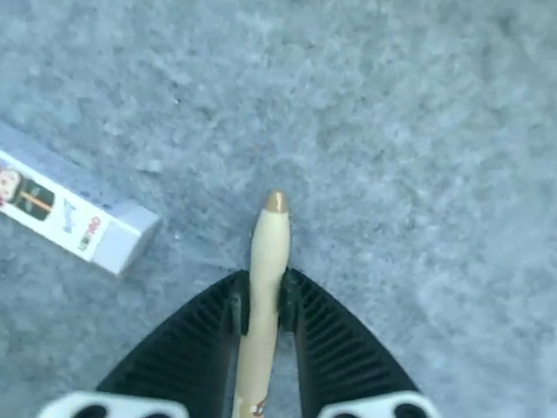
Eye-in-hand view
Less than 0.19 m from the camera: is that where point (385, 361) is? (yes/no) yes
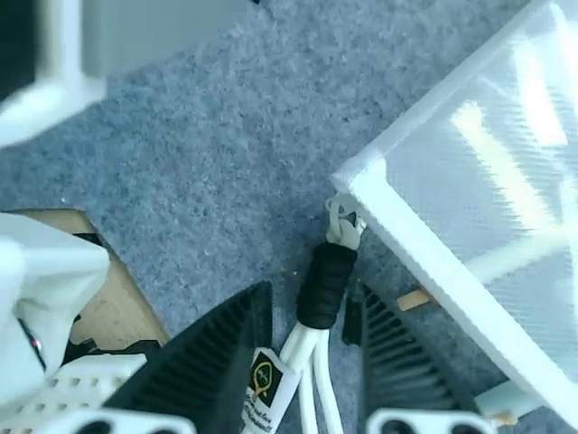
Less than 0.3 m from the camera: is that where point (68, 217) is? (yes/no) yes
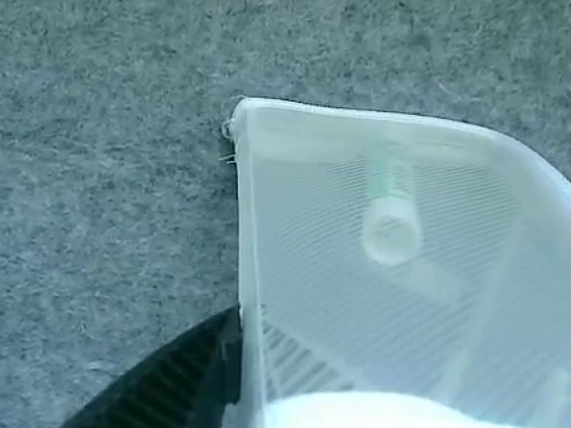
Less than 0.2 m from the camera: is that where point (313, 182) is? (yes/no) no
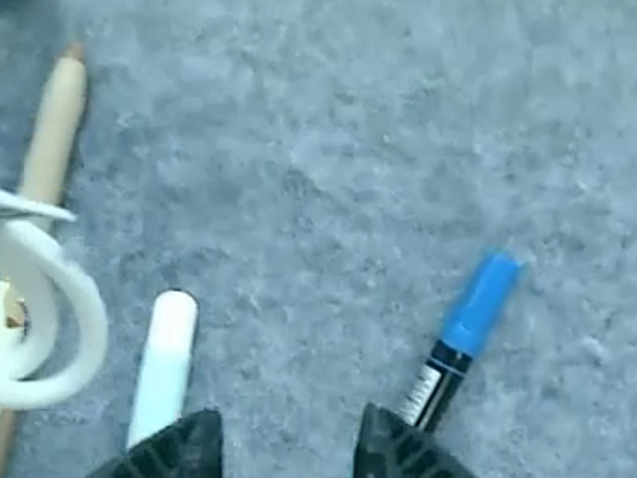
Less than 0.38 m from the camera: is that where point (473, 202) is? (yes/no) yes
